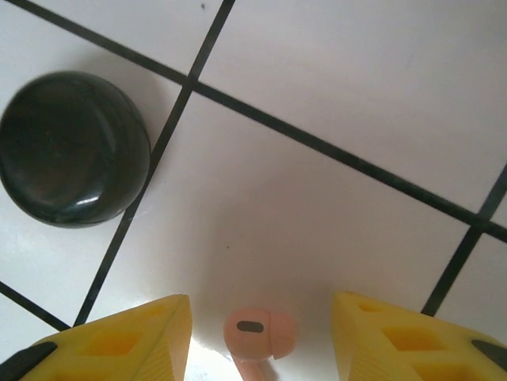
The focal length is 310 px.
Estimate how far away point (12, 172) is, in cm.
9.6
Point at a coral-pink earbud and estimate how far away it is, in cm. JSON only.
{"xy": [257, 333], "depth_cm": 9.1}
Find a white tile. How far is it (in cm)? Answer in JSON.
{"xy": [398, 81], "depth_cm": 9.4}
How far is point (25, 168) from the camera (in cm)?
9.5
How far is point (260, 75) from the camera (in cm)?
10.1
